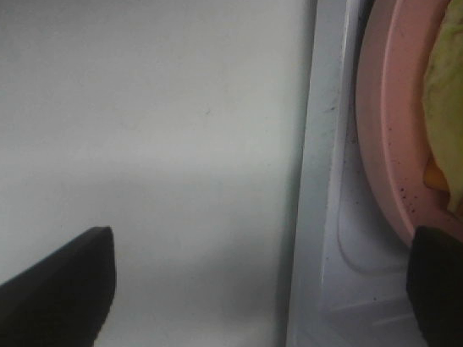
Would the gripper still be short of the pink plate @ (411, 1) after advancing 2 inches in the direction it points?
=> Yes
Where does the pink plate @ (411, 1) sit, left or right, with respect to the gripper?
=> Right
